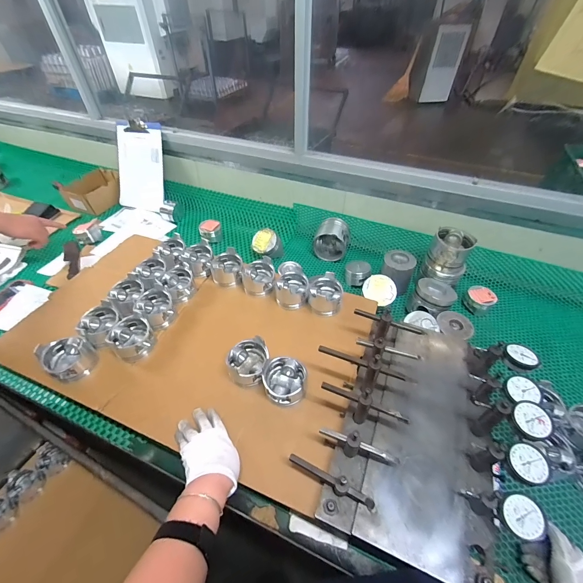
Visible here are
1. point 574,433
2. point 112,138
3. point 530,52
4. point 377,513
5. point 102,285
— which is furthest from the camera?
point 112,138

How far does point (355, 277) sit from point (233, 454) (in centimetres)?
66.7

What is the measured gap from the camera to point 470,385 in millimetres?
615

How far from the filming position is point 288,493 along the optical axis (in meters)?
0.506

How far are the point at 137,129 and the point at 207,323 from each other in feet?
3.105

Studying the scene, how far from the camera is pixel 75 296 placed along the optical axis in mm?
886

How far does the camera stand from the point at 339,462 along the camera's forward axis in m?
0.513

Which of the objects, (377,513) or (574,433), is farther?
(574,433)

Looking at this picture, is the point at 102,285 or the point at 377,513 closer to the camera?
the point at 377,513

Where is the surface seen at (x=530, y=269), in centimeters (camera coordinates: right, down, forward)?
(89.2, -8.1, 110.2)

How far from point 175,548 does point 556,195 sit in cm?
132.2

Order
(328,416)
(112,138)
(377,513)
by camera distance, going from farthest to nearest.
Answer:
(112,138)
(328,416)
(377,513)

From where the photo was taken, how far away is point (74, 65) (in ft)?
3.829

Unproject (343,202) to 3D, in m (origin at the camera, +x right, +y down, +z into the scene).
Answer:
(0.196, -0.333, 1.105)

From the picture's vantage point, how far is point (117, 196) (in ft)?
4.411

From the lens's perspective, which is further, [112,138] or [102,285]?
[112,138]

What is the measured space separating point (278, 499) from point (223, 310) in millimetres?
456

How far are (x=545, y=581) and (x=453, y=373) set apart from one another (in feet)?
1.137

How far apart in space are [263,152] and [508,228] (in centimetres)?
94.8

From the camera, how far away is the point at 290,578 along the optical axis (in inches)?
44.76

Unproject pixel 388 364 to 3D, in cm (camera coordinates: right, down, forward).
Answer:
(21.4, 16.0, 65.4)

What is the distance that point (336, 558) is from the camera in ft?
1.694

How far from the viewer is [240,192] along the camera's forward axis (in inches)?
50.08
